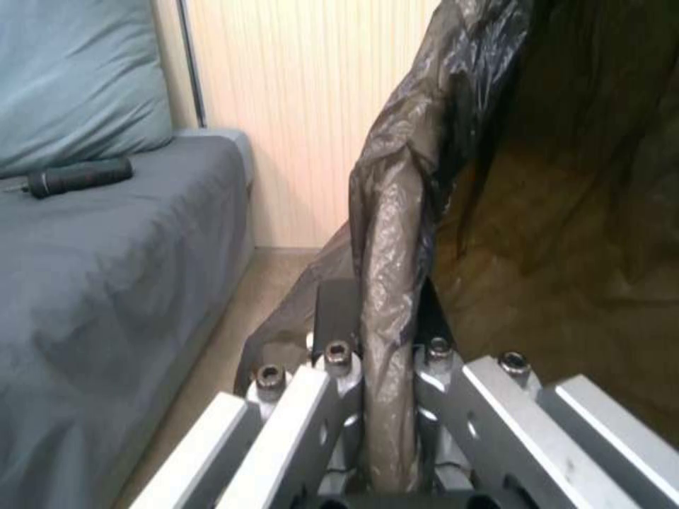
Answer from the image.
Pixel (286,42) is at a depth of 846 millimeters.
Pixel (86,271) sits 448 millimeters from the camera.
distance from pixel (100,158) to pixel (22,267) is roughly 375 millimeters
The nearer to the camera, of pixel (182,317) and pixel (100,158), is pixel (182,317).
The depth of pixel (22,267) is 445 millimeters.
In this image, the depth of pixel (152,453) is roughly 594 millimeters.
